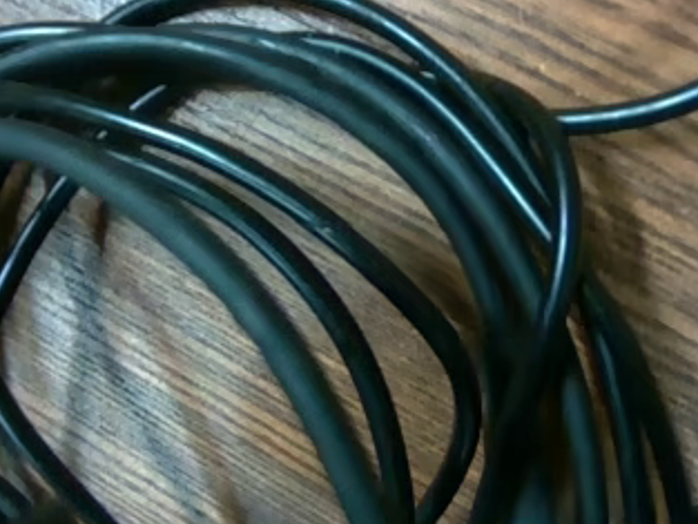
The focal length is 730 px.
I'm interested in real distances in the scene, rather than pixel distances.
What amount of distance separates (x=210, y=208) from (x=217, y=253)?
0.03 metres

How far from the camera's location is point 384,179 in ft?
0.34

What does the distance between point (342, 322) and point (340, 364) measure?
1.3cm

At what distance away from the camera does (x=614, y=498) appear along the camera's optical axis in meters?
0.10

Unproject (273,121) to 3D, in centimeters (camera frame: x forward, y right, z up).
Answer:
(10.8, -1.1, 2.1)

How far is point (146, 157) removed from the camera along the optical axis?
10.2cm

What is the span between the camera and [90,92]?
0.366ft

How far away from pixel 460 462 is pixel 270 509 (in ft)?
0.12

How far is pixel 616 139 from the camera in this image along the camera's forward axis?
0.10m

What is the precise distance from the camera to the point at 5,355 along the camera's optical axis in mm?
127

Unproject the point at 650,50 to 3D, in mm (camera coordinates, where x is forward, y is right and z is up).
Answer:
(92, 39, 27)

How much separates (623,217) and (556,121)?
16mm

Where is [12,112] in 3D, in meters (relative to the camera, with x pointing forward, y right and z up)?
(0.101, -0.046, 0.020)

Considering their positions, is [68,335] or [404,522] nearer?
[404,522]

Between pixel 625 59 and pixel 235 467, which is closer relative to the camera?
pixel 625 59

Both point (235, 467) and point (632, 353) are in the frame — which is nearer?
point (632, 353)

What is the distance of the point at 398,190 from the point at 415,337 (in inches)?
0.86

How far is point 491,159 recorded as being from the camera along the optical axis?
0.09m

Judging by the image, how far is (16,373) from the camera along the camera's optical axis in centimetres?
12.7

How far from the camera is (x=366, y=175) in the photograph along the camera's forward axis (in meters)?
0.10

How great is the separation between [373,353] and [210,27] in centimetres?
5.3
